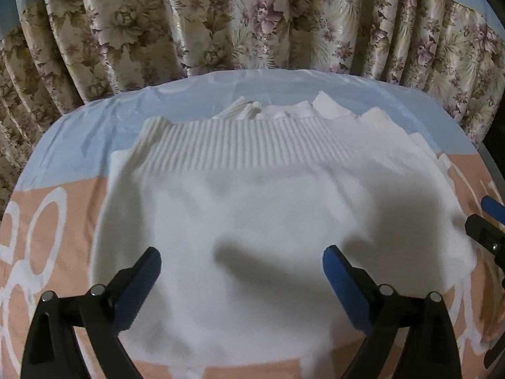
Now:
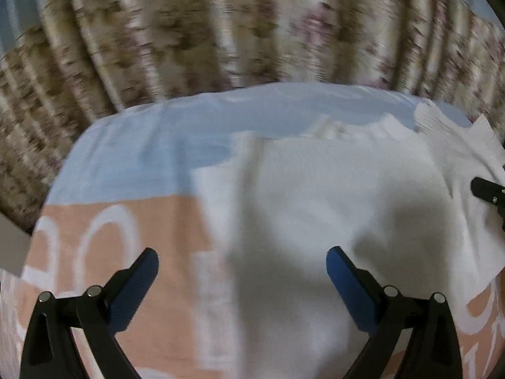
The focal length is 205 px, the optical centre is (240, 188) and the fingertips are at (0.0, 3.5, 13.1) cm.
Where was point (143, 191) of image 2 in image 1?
[77, 175]
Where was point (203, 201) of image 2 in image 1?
[108, 180]
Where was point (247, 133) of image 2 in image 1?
[152, 120]
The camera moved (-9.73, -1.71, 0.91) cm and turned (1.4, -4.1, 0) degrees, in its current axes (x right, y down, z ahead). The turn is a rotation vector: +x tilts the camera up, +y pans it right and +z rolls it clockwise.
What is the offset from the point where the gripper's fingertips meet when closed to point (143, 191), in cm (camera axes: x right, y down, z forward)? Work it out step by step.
Match in image 1: (77, 175)
Lens distortion: too large to triangulate
Depth ≈ 23.2 cm
Right of the camera ≈ -12.0 cm
Down from the camera ≈ 0.5 cm
From the fingertips = (right, down, depth) - fingertips = (-12.0, 0.5, 23.2) - (0.0, 3.5, 13.1) = (-12.0, -3.0, 10.1) cm
Between the fingers? no
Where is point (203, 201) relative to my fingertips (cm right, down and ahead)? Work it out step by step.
Match in image 1: (108, 180)
Lens distortion: too large to triangulate
Depth ≈ 21.5 cm
Right of the camera = (x - centre x) · depth / focal length = (203 - 240) · 21.5 / 205 = -3.9 cm
Down from the camera = (y - centre y) · depth / focal length = (201 - 188) · 21.5 / 205 = 1.4 cm
From the fingertips = (right, down, depth) - fingertips = (-3.9, 1.4, 21.5) - (0.0, 3.5, 13.1) = (-3.9, -2.1, 8.4) cm
Between the fingers? no
